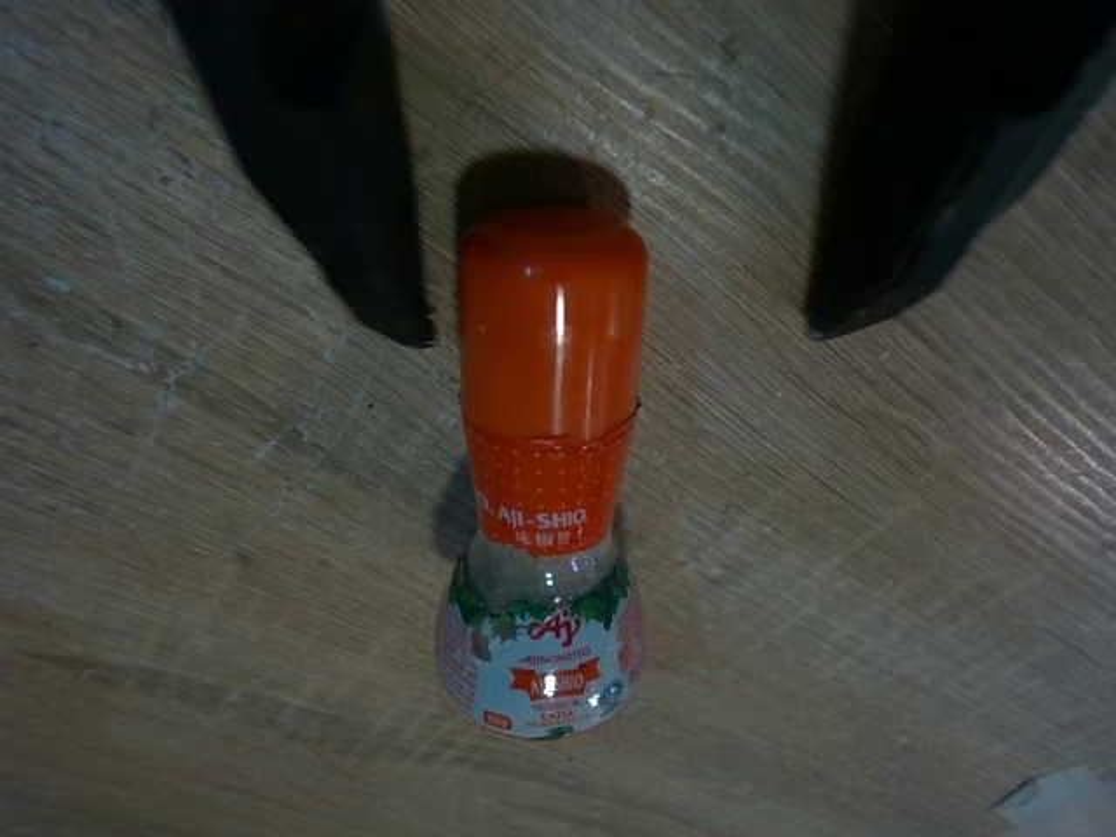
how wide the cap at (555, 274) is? The estimated width of the cap at (555, 274) is 0.024 metres.
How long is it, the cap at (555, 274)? Measured along its longest side, the cap at (555, 274) is about 0.051 metres.
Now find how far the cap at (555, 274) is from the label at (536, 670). Straight-line distance, the label at (536, 670) to the cap at (555, 274): 0.066 metres.
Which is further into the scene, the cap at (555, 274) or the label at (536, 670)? Between the label at (536, 670) and the cap at (555, 274), the one that lies farther from the camera is the label.
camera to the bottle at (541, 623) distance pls The distance from the camera to the bottle at (541, 623) is 0.113 metres.
